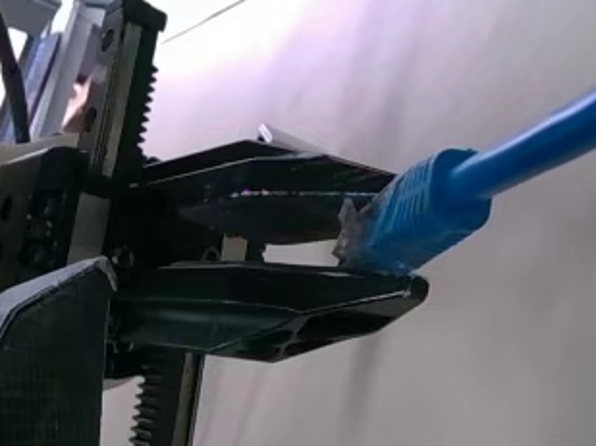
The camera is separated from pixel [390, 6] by 0.310 m.
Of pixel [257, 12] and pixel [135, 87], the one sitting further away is pixel [257, 12].
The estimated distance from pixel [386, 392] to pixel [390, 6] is 0.165 m.
